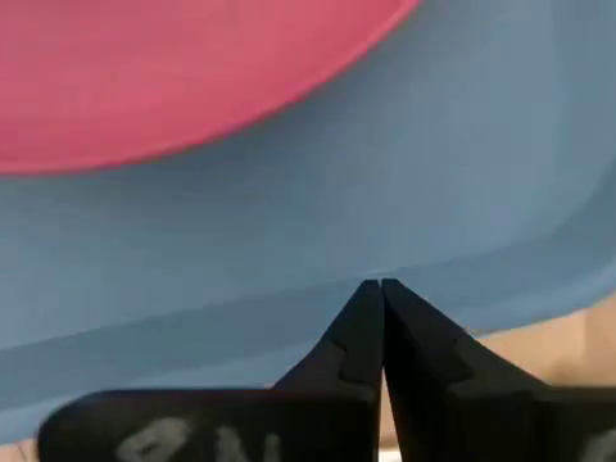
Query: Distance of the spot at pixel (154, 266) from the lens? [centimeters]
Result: 13.8cm
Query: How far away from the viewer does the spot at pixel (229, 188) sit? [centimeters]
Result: 13.5cm
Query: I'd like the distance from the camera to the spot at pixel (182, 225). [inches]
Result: 5.3in
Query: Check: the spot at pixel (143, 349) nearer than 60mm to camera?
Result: No
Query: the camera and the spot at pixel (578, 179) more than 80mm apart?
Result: Yes
